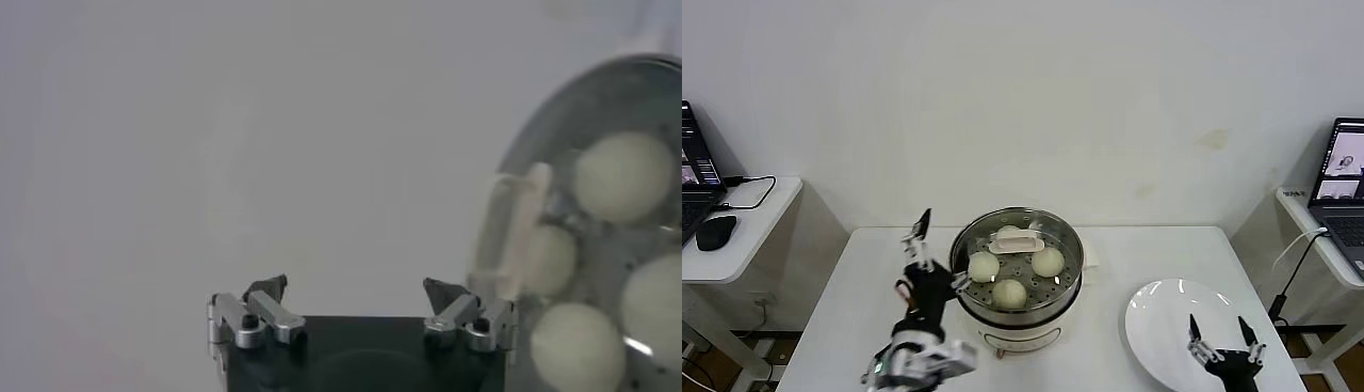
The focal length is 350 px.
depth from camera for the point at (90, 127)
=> 58.7 cm
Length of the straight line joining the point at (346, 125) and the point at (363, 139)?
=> 3.6 cm
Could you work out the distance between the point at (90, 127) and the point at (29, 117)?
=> 10.6 cm
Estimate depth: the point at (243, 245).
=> 60.2 cm
